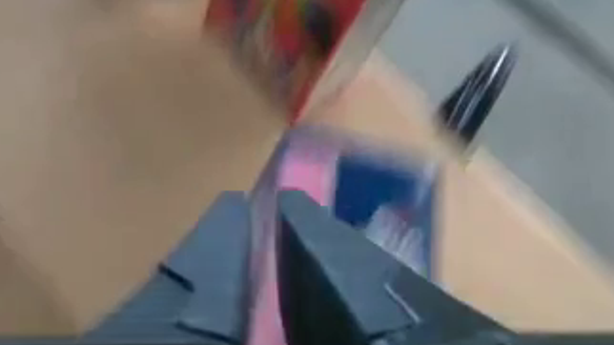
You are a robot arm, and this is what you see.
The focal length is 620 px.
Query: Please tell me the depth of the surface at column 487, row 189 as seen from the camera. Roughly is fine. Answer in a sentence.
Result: I'd estimate 0.33m.
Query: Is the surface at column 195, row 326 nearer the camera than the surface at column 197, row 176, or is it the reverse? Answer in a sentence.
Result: The surface at column 195, row 326 is closer.
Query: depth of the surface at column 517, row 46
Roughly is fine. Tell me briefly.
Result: Approximately 1.72m.
